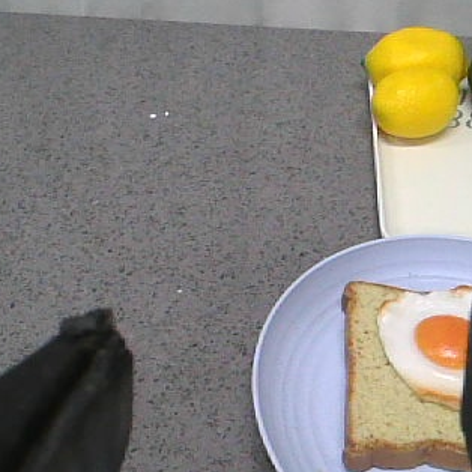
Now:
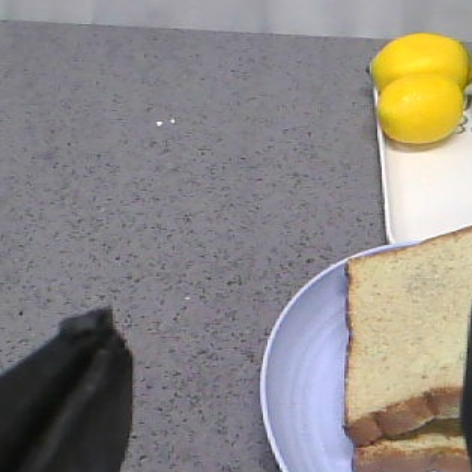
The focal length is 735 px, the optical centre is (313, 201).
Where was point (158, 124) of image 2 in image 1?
[152, 116]
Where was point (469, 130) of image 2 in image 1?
[464, 124]
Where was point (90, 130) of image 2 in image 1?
[84, 122]
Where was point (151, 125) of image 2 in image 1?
[144, 118]
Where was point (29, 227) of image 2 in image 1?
[21, 220]
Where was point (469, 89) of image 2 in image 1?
[464, 83]
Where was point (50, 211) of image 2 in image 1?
[42, 203]
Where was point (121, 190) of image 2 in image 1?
[113, 182]
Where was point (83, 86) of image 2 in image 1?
[76, 78]
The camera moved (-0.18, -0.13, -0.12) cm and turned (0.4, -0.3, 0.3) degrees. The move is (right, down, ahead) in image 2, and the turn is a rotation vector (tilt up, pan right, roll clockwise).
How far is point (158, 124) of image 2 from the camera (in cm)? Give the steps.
Match in image 1: (152, 116)
Lens distortion: small
Corrected for the turn = (152, 116) rotated by (-0.4, 0.3, -0.3) degrees = (156, 122)
Parallax in x = 156 - 158 = -2 px, too small to triangulate
Depth ≈ 62.6 cm
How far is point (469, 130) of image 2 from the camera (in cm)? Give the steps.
Match in image 1: (464, 124)
Lens distortion: small
Corrected for the turn = (464, 124) rotated by (-0.4, 0.3, -0.3) degrees = (468, 128)
Parallax in y = 128 - 130 = -2 px, too small to triangulate
Depth ≈ 63.1 cm
